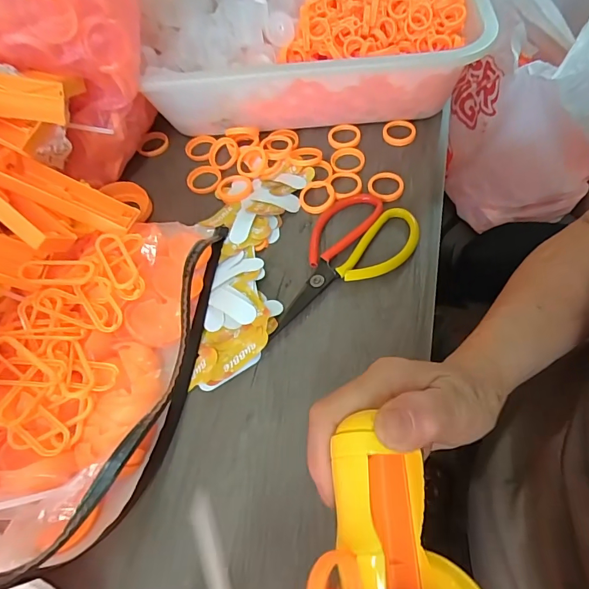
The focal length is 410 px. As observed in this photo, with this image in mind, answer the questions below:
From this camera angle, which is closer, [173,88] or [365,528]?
[365,528]

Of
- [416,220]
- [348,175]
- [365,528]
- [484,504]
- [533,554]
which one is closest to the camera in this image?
[365,528]

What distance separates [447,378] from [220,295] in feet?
0.710

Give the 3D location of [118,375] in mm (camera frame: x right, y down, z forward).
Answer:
(-116, 55, 297)

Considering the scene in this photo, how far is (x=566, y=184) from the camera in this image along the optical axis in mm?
560

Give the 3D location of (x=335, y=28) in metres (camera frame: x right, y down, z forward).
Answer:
(0.045, -0.271, 0.421)

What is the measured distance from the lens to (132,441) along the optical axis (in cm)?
26.4

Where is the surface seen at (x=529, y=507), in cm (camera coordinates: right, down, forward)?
(16.1, 14.6, 26.0)

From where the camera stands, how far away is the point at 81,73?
372 mm

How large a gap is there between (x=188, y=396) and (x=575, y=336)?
0.282 meters

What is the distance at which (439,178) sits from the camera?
0.390m

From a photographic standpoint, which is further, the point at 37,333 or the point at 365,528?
the point at 37,333

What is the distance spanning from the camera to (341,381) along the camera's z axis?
1.003 ft

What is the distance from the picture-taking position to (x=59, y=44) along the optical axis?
0.349m

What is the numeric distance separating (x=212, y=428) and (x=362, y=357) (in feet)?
0.399

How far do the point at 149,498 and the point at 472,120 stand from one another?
1.902 ft

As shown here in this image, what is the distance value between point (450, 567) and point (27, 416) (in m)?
0.270

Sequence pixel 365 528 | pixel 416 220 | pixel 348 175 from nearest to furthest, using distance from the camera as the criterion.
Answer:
pixel 365 528 → pixel 416 220 → pixel 348 175

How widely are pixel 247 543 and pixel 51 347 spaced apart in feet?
0.623

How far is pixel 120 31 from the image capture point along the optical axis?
36.2 cm

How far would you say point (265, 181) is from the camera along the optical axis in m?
0.418

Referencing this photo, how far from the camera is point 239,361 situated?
32.3 cm

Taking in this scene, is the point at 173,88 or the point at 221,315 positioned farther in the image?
the point at 173,88
